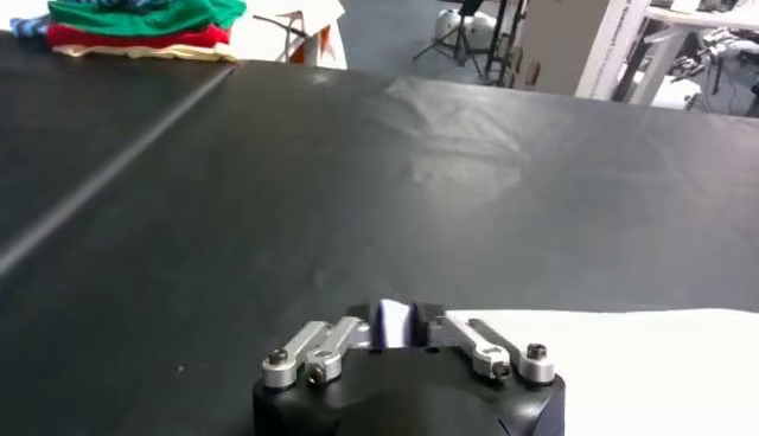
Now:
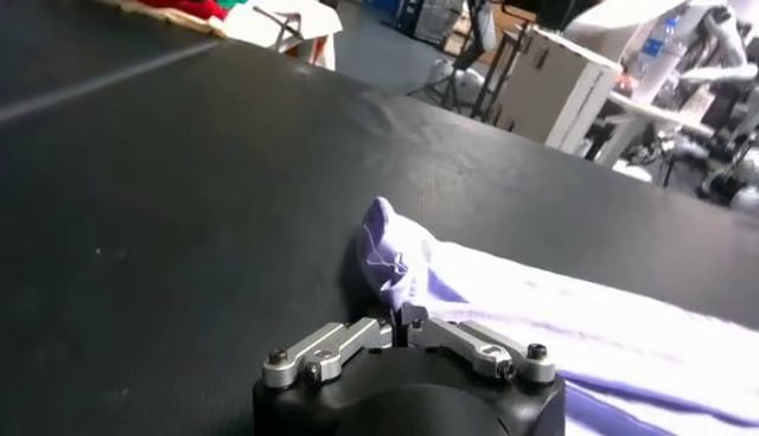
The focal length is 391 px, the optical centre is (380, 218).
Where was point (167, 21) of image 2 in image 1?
[175, 58]
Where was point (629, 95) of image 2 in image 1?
[669, 6]
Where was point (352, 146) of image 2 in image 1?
[394, 157]
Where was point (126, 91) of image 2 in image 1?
[157, 154]
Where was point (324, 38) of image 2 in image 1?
[327, 27]
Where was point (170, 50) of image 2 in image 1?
[186, 92]
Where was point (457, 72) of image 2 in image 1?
[465, 20]
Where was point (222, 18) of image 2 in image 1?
[227, 41]
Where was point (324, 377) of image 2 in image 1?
moved
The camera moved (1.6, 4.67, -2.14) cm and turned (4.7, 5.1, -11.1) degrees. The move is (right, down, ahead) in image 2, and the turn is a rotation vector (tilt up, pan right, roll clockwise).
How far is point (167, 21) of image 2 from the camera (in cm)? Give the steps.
Match in image 1: (175, 58)
Lens distortion: small
Corrected for the turn = (175, 58) rotated by (-4.7, -5.1, 11.1) degrees = (170, 48)
Disparity in y = 48 - 21 = 27 px
Pixels from centre = 48 - 218 = -170 px
Depth = (focal length · move down - pixels from centre · move ahead) / disparity = (391 · 4.67 - (-170) · (-2.14)) / 27 = (1825.97 - 363.8) / 27 = 1462.17 / 27 = 54.2 cm
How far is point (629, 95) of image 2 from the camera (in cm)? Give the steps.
Match in image 1: (669, 6)
Lens distortion: small
Corrected for the turn = (669, 6) rotated by (-4.7, -5.1, 11.1) degrees = (639, 107)
Disparity in y = 107 - 95 = 12 px
Pixels from centre = 107 - 218 = -111 px
Depth = (focal length · move down - pixels from centre · move ahead) / disparity = (391 · 4.67 - (-111) · (-2.14)) / 12 = (1825.97 - 237.54) / 12 = 1588.43 / 12 = 132.4 cm
